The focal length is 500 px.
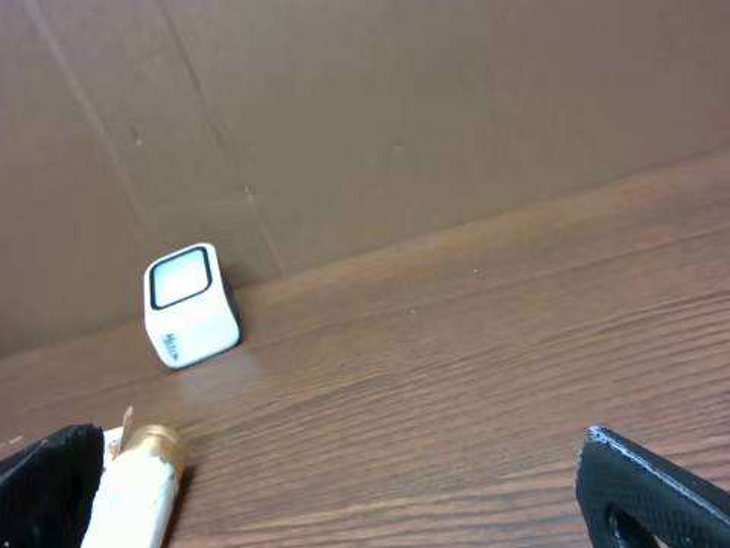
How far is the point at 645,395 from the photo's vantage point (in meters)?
0.319

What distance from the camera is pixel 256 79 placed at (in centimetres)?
55.4

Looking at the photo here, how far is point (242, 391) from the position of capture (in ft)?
1.496

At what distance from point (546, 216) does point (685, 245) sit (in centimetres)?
15.7

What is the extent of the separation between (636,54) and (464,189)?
0.226 metres

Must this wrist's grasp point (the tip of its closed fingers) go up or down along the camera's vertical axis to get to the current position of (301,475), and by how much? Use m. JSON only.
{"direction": "down", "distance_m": 0.107}

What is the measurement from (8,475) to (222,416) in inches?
15.09

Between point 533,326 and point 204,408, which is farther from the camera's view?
point 204,408

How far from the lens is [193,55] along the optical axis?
1.781ft

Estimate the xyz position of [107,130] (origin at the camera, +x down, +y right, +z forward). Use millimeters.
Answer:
(-176, -315, 582)

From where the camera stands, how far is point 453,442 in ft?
1.086

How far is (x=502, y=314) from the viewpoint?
441 mm

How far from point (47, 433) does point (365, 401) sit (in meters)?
0.353

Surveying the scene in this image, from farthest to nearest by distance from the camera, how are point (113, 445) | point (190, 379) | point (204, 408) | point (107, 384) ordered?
1. point (107, 384)
2. point (190, 379)
3. point (204, 408)
4. point (113, 445)

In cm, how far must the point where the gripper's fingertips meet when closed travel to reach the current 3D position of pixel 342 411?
30.4

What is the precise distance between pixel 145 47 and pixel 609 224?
0.540m

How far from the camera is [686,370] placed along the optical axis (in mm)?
327

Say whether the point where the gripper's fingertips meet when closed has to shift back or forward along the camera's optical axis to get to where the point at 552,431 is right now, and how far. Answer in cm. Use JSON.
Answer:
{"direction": "forward", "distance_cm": 22.1}

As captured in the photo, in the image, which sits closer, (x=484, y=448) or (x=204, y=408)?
(x=484, y=448)

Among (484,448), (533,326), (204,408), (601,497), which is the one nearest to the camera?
(601,497)

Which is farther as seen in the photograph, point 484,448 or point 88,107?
point 88,107

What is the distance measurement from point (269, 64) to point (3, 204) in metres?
0.410

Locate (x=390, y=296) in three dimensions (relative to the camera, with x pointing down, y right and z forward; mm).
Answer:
(23, 26, 529)

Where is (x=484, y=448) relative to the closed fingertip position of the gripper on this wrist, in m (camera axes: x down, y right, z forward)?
(0.077, 0.082, 0.224)

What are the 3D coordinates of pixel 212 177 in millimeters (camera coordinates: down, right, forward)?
(-121, -192, 607)

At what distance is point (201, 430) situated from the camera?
0.423 metres

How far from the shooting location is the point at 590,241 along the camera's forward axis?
503 millimetres
